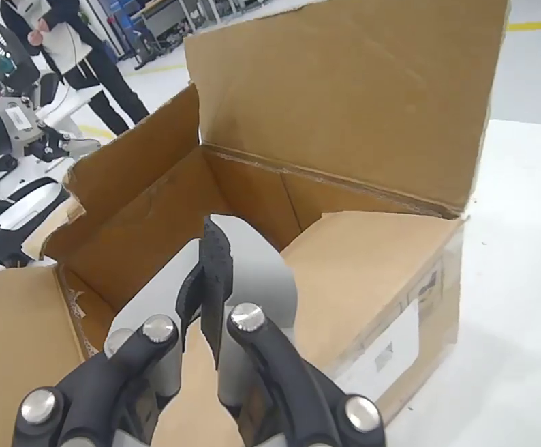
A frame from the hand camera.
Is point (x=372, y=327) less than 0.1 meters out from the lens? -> no
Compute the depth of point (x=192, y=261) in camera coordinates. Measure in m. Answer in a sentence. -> I'd say 0.108 meters.
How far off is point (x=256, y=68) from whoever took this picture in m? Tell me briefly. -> Looks like 0.288 meters.
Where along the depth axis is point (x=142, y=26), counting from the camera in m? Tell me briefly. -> Roughly 4.730 meters.
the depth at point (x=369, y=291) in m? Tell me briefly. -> About 0.201 meters from the camera.
